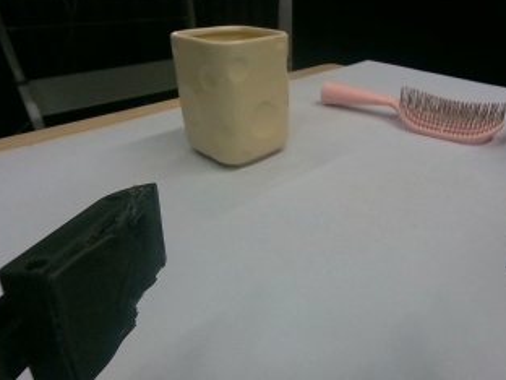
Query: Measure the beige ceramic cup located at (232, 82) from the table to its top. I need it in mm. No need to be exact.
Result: 110 millimetres.
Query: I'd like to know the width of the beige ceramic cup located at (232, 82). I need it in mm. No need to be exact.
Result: 98 millimetres.
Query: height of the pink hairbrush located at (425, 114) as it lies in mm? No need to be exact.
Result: 27 millimetres.
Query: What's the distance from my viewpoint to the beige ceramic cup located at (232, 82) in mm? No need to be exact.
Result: 278 millimetres.
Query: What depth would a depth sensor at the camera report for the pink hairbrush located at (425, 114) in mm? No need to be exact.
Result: 415 millimetres.
